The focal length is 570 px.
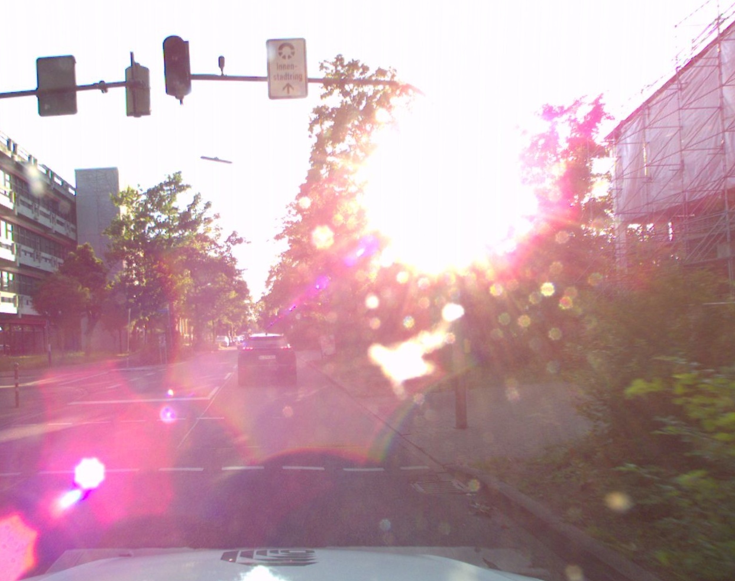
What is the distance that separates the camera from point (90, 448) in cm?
753

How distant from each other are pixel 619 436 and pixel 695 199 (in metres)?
33.5

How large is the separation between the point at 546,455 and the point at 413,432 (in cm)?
289

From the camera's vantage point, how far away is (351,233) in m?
26.6

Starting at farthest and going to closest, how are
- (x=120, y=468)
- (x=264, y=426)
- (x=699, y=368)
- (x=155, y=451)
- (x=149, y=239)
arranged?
(x=149, y=239) → (x=264, y=426) → (x=155, y=451) → (x=120, y=468) → (x=699, y=368)

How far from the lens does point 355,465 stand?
676 centimetres

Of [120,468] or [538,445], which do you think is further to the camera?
[538,445]

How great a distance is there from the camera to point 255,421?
383 inches

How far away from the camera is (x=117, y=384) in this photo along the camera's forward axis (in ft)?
59.3

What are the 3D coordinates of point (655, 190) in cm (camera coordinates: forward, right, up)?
(3719, 1595, 548)

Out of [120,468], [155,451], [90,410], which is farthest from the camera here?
[90,410]

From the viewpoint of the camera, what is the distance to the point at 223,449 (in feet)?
24.0

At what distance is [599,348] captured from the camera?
5161 mm

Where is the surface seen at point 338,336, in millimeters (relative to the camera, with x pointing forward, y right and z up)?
(26552, -1521, -2096)

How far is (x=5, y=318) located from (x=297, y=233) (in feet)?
81.9

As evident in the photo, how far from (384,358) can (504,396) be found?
8.37m

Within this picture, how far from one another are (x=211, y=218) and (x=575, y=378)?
123 ft

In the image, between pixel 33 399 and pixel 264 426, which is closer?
pixel 264 426

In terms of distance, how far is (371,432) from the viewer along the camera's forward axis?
8957 millimetres

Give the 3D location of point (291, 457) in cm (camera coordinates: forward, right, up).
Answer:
(690, -97, -204)

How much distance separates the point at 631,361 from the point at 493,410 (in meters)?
5.33

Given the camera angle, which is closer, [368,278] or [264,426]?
[264,426]

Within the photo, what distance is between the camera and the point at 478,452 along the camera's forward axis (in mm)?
7265
